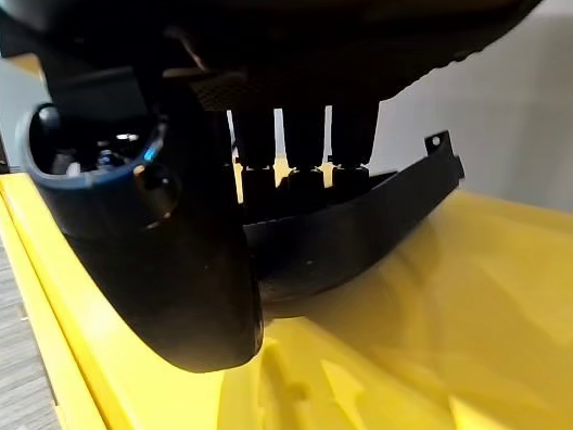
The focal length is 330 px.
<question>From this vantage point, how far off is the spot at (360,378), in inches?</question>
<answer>6 inches</answer>
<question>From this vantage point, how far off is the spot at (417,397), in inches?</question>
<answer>5 inches</answer>
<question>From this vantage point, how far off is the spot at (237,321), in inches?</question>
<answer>3 inches</answer>
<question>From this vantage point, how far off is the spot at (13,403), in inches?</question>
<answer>31 inches</answer>
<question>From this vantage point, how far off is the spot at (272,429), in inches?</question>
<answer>5 inches</answer>
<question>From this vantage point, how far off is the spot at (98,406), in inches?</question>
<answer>5 inches</answer>
